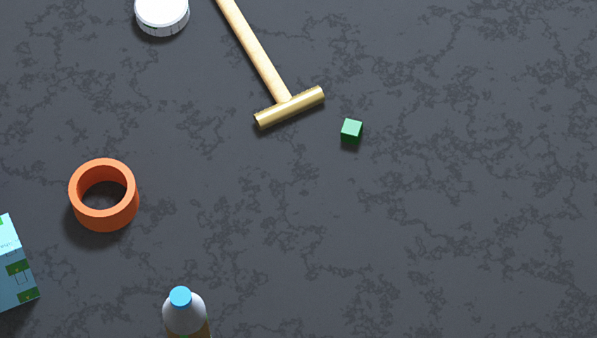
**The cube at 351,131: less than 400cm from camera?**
Yep.

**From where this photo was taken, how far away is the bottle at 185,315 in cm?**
250cm.

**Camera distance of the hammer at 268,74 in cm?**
281cm.

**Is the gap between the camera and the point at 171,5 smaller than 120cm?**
Nope.

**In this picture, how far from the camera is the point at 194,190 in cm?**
274cm.

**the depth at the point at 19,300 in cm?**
265cm.

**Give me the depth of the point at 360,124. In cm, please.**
275cm.

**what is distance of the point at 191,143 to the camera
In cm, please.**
278cm.

